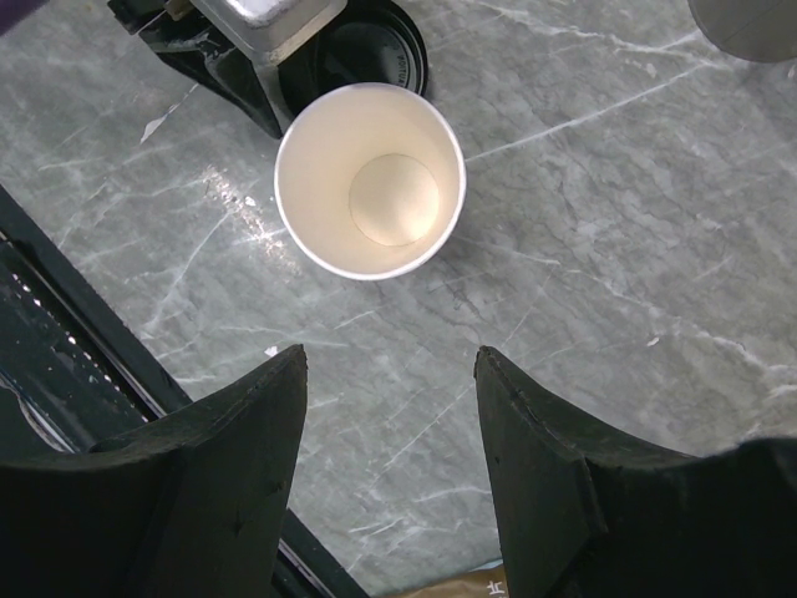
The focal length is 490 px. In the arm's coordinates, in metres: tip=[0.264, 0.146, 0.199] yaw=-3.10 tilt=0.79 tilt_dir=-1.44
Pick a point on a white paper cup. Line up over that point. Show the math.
White paper cup: at (369, 177)
Going straight down, the gripper lands at: (428, 297)
Error right in the image ≈ -0.040 m
Error up in the image ≈ 0.081 m
Image right, in the arm's axes = (cos(yaw), sin(yaw)) = (cos(-3.10), sin(-3.10)) = (-0.999, -0.042)
Image up, in the arm's axes = (-sin(yaw), cos(yaw)) = (0.042, -0.999)
Move = error right · image right + error up · image up = -0.040 · (-0.999, -0.042) + 0.081 · (0.042, -0.999) = (0.043, -0.079) m
Goal = tip + move = (0.264, 0.146) + (0.043, -0.079) = (0.307, 0.067) m
Distance to move = √(0.043² + (-0.079)²) = 0.090 m
Lined up to begin with (within 0.02 m)? 0.090 ≥ 0.02, so no
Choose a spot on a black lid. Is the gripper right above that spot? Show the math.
Black lid: at (371, 44)
Going straight down, the gripper lands at: (428, 297)
Error right in the image ≈ -0.037 m
Error up in the image ≈ 0.167 m
Image right, in the arm's axes = (cos(yaw), sin(yaw)) = (cos(-3.10), sin(-3.10)) = (-0.999, -0.042)
Image up, in the arm's axes = (-sin(yaw), cos(yaw)) = (0.042, -0.999)
Move = error right · image right + error up · image up = -0.037 · (-0.999, -0.042) + 0.167 · (0.042, -0.999) = (0.044, -0.165) m
Goal = tip + move = (0.264, 0.146) + (0.044, -0.165) = (0.308, -0.019) m
Distance to move = √(0.044² + (-0.165)²) = 0.171 m
Lined up (within 0.02 m)? 0.171 ≥ 0.02, so no
